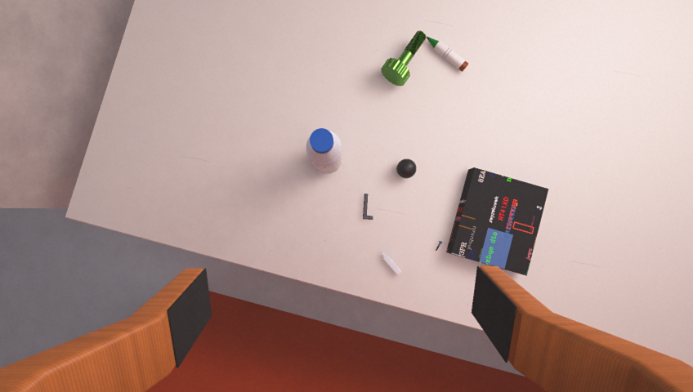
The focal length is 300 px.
What's the distance between the bolt at (398, 67) and the marker at (448, 53)?
[A] 11 centimeters [B] 2 centimeters [C] 23 centimeters [D] 5 centimeters
Answer: A
How much distance separates the camera from the hex key at (365, 209)?
[A] 114 centimeters [B] 51 centimeters [C] 76 centimeters
Answer: B
Depth reading at the ball at (406, 168)?
[A] 100 centimeters [B] 204 centimeters [C] 49 centimeters
Answer: C
depth from camera for the marker at (448, 53)
[A] 83 centimeters [B] 133 centimeters [C] 32 centimeters [D] 52 centimeters
Answer: D
How long would a straight line from the plug at (390, 263) to the ball at (406, 168) be?
[A] 32 centimeters [B] 8 centimeters [C] 16 centimeters [D] 62 centimeters
Answer: C
Guess how far the box at (498, 220) is from the lens.
[A] 49 centimeters [B] 101 centimeters [C] 144 centimeters [D] 70 centimeters
Answer: A
